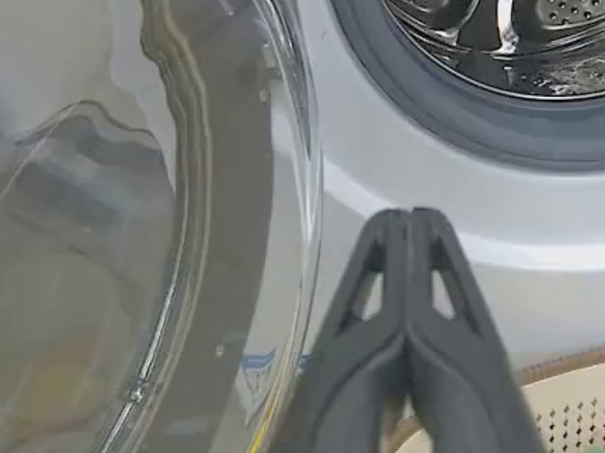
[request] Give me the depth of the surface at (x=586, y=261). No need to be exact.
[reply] It's 50 centimeters away.
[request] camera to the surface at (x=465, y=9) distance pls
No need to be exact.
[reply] Depth: 79 centimeters.
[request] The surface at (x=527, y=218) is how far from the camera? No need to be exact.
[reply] 50 centimeters or so.
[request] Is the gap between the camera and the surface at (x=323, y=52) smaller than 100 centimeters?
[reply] Yes
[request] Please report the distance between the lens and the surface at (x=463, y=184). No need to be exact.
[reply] Somewhere near 49 centimeters.
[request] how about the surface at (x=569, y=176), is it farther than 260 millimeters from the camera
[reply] Yes
